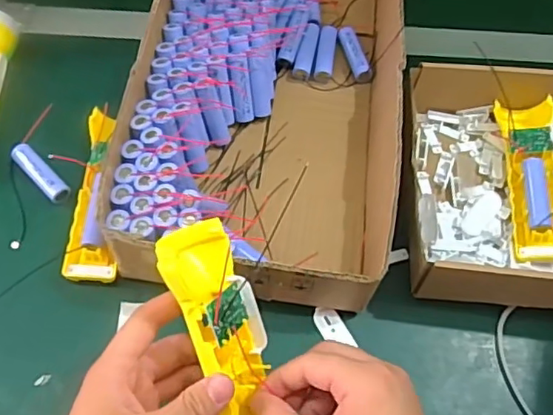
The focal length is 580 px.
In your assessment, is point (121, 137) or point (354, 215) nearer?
point (121, 137)

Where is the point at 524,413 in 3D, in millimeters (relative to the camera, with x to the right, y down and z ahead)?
(189, 156, 451)

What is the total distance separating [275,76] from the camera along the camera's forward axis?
0.575 metres

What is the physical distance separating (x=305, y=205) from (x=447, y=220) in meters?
0.125

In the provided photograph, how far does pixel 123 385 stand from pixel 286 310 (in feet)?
0.626

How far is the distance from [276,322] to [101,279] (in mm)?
147

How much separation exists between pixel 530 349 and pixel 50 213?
0.418 meters

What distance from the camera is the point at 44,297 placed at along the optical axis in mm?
461

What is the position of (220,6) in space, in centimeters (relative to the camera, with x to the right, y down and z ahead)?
(-5.5, -20.1, 56.3)

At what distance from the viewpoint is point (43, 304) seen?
1.508ft

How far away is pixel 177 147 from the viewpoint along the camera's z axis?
18.22 inches

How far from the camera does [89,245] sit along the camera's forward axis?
468 millimetres

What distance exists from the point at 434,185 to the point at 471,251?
0.238ft

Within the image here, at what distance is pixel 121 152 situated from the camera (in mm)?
457

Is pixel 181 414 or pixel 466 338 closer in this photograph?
pixel 181 414

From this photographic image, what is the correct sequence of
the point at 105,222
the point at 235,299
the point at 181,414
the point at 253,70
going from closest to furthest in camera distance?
1. the point at 181,414
2. the point at 235,299
3. the point at 105,222
4. the point at 253,70

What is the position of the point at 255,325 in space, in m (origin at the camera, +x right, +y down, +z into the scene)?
(-0.013, 0.070, 0.351)

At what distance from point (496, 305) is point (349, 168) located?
6.82 inches

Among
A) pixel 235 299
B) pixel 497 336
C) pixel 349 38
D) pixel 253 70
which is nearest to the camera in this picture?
pixel 235 299

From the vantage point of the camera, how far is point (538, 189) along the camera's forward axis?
19.56 inches

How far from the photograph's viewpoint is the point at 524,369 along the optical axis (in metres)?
0.475

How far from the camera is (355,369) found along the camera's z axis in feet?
1.017

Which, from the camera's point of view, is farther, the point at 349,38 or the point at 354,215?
the point at 349,38
